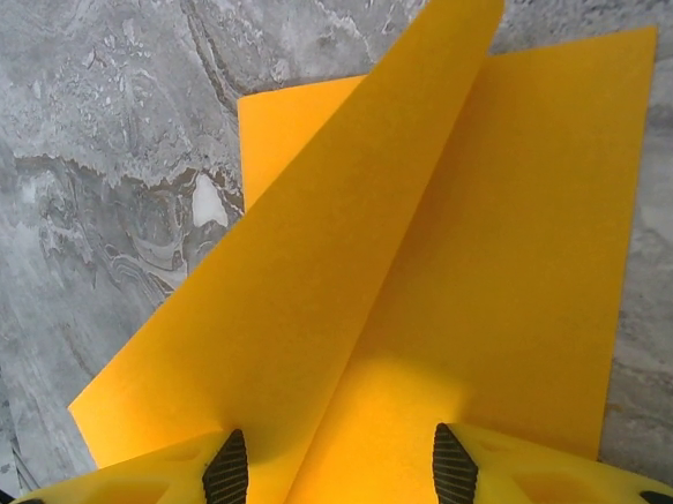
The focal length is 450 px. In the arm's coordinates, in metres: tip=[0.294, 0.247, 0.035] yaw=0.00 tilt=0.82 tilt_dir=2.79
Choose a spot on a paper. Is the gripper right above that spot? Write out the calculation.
Paper: at (507, 254)
Spot straight below the gripper: (390, 418)
Gap right in the image ≈ 0.026 m
Gap up in the image ≈ 0.041 m
Image right, in the arm's axes = (cos(yaw), sin(yaw)) = (cos(0.00), sin(0.00)) = (1.000, 0.000)
Image up, in the arm's axes = (-sin(yaw), cos(yaw)) = (0.000, 1.000)
Move = gap right × image right + gap up × image up = 0.026 × (1.000, 0.000) + 0.041 × (0.000, 1.000) = (0.026, 0.041) m
Target = tip + move = (0.294, 0.247) + (0.026, 0.041) = (0.320, 0.288) m
Distance to move = √(0.026² + 0.041²) = 0.049 m
Lined up (within 0.02 m)? 0.049 ≥ 0.02, so no
